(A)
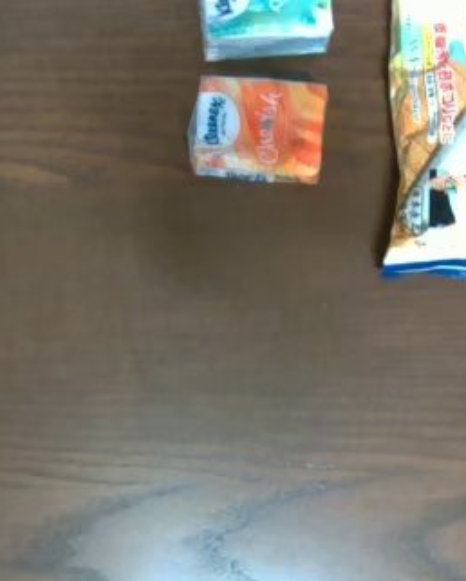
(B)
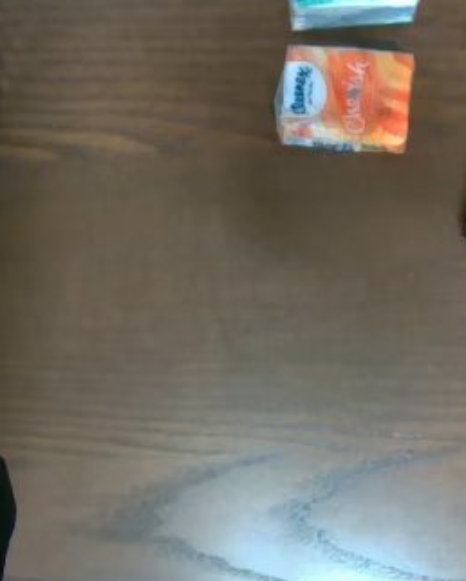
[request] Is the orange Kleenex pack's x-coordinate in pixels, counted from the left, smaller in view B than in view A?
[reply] no
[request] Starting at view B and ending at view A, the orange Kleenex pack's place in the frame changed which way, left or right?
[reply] left
